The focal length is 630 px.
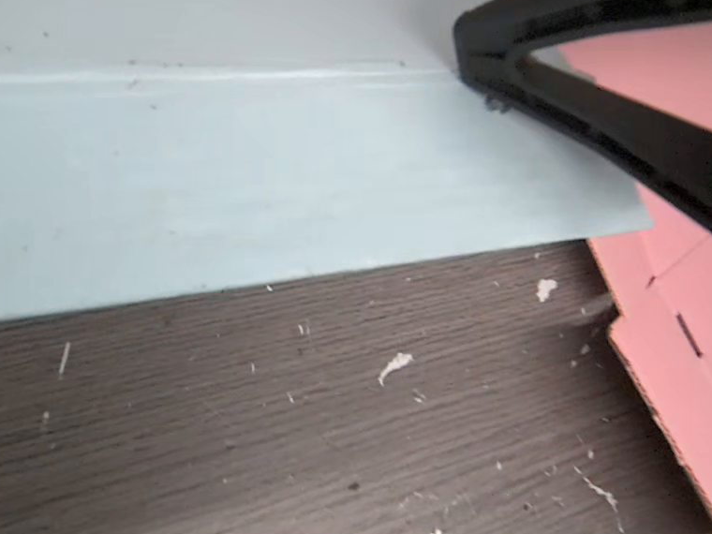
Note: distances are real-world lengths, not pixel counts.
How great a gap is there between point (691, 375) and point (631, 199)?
16.0 centimetres

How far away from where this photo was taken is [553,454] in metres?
0.252

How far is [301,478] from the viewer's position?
0.205 metres

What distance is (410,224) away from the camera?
0.130 metres

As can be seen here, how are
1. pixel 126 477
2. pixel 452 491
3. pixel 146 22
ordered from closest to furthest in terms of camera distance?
pixel 146 22
pixel 126 477
pixel 452 491

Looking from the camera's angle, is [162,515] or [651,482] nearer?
[162,515]

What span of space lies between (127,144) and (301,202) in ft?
0.110

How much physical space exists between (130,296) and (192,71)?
0.150 feet

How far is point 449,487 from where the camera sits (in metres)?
0.229

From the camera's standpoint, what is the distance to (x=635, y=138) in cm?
13.4

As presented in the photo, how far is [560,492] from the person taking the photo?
0.821 ft

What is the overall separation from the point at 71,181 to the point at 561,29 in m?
0.094

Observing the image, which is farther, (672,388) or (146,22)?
(672,388)

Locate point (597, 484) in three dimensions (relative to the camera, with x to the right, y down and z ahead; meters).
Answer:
(0.092, 0.080, 0.258)

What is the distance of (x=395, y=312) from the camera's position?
0.762ft

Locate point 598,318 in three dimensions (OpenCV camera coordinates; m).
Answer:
(0.096, 0.021, 0.275)

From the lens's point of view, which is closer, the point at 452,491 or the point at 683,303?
the point at 452,491

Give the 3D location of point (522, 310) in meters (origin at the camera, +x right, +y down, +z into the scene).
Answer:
(0.062, 0.017, 0.258)

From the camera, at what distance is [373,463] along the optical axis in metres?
0.218

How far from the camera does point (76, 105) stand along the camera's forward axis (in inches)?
4.25

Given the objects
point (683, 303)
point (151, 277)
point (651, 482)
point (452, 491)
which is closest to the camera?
point (151, 277)

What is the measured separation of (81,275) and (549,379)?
0.203 meters

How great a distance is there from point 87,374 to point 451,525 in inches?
5.33
